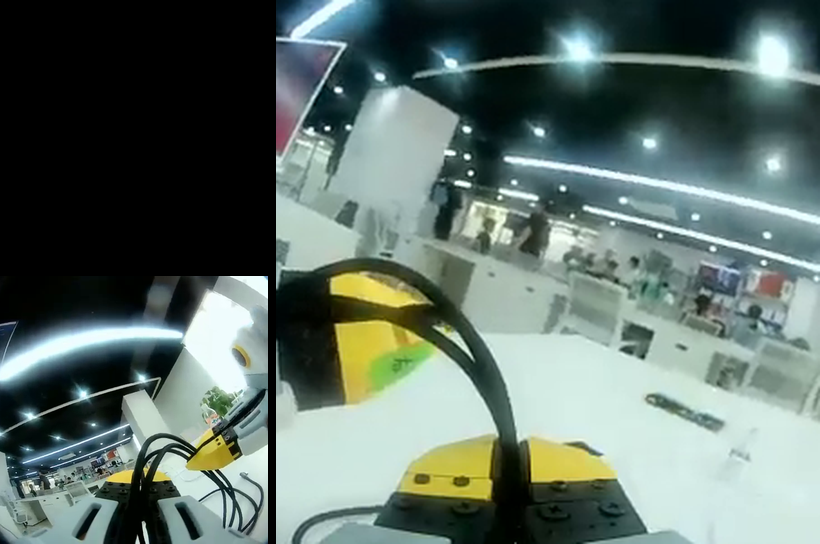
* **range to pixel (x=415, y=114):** 4.17 meters
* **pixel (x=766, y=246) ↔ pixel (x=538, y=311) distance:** 3.80 meters
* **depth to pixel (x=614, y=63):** 3.06 meters
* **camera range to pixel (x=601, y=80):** 3.36 meters
